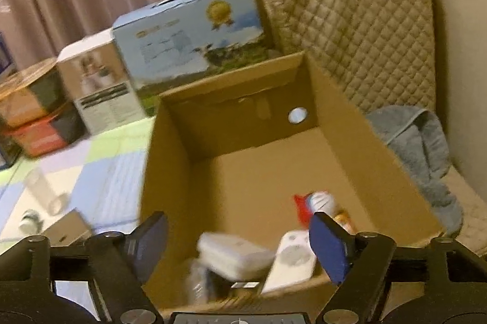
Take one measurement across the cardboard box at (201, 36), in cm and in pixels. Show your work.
Real size ≈ 27.5 cm
Opposite edges: (126, 69), (258, 13)
Apparent size = √((258 − 126)² + (69 − 13)²) = 143 px
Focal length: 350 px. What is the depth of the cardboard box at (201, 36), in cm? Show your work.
Distance = focal length × real size / apparent size = 350 × 27.5 / 143 = 67.3 cm
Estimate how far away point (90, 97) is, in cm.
65.9
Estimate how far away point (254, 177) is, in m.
0.48
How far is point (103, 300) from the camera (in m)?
0.06
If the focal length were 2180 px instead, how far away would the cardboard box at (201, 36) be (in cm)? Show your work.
Distance = focal length × real size / apparent size = 2180 × 27.5 / 143 = 419.2 cm
